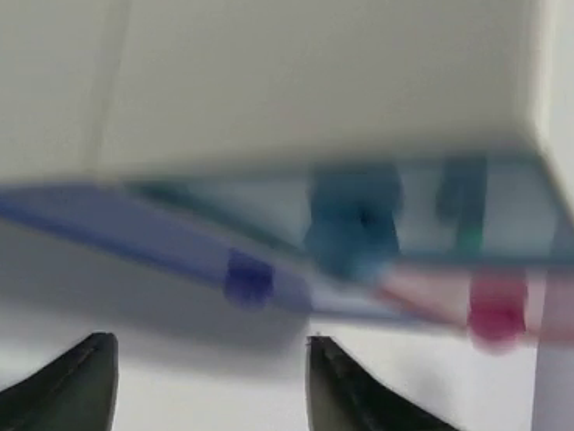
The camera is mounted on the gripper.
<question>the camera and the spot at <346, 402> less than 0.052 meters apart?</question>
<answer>No</answer>
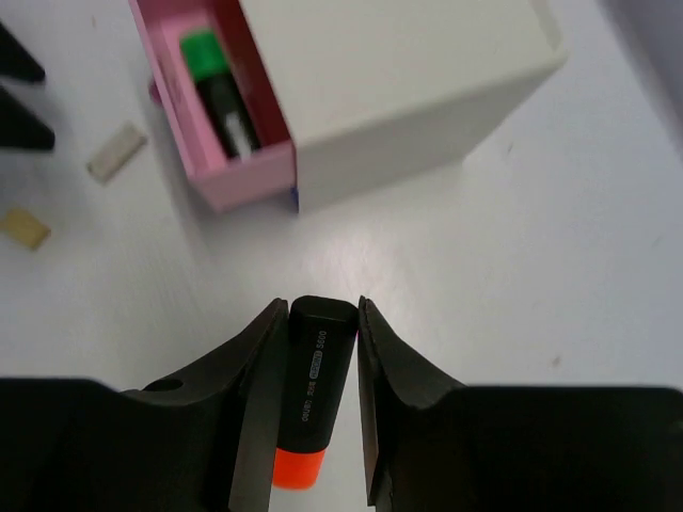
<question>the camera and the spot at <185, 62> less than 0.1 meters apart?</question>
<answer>No</answer>
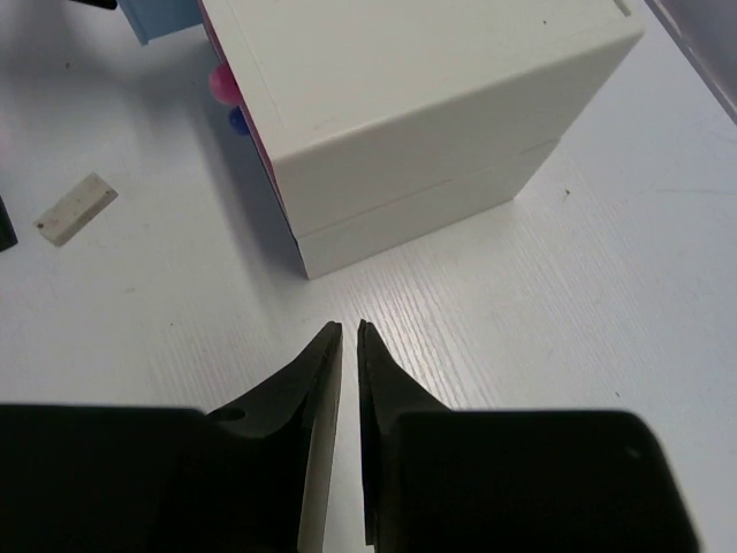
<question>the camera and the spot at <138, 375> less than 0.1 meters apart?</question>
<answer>No</answer>
